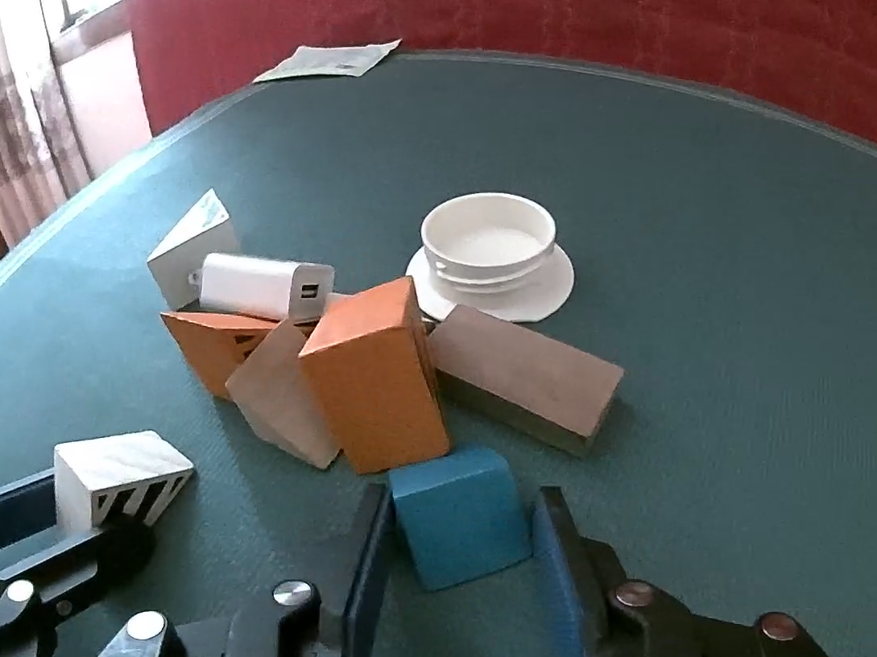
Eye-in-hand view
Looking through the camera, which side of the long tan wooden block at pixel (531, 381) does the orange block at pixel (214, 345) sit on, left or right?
left
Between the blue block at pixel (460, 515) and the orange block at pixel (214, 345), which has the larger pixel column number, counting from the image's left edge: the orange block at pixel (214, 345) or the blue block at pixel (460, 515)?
the blue block
